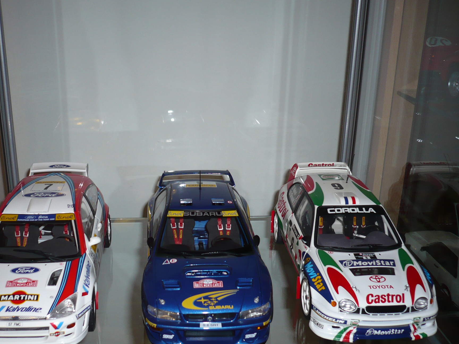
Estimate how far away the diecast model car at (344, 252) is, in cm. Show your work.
Opposite edges: (314, 162), (385, 339)
True span ≈ 17.3 cm
Span in pixels = √((385 − 314)² + (339 − 162)²) = 191 px
Focal length ≈ 550 px
Distance from the camera = focal length × true span ÷ span in pixels = 550 × 17.3 ÷ 191 = 49.8 cm
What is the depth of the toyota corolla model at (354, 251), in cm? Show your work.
Opposite edges: (314, 162), (384, 339)
True span ≈ 17.2 cm
Span in pixels = √((384 − 314)² + (339 − 162)²) = 190 px
Distance from the camera = focal length × true span ÷ span in pixels = 550 × 17.2 ÷ 190 = 49.8 cm
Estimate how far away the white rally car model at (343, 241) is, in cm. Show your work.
Opposite edges: (314, 162), (385, 339)
True span ≈ 17.3 cm
Span in pixels = √((385 − 314)² + (339 − 162)²) = 191 px
Distance from the camera = focal length × true span ÷ span in pixels = 550 × 17.3 ÷ 191 = 49.8 cm
